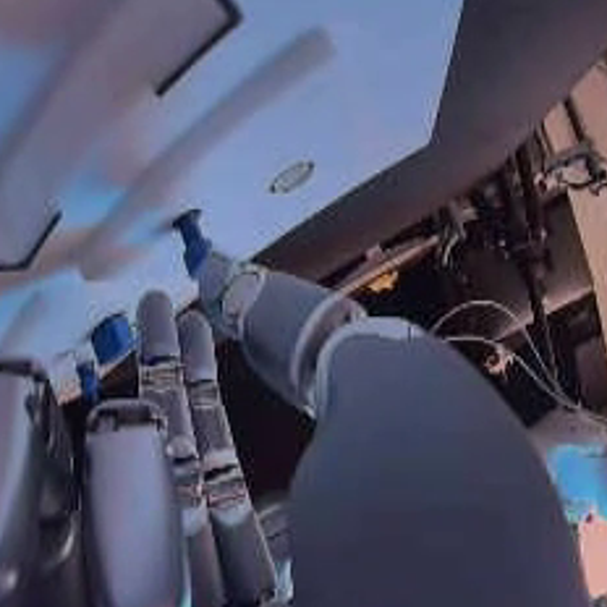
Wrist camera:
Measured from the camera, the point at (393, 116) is 17.2 centimetres away.
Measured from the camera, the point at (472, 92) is 19.2 centimetres away.
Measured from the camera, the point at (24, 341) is 13.7 centimetres away.
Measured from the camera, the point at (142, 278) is 16.7 centimetres away.
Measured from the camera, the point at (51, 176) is 6.0 centimetres away.
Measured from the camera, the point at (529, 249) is 54.0 centimetres away.
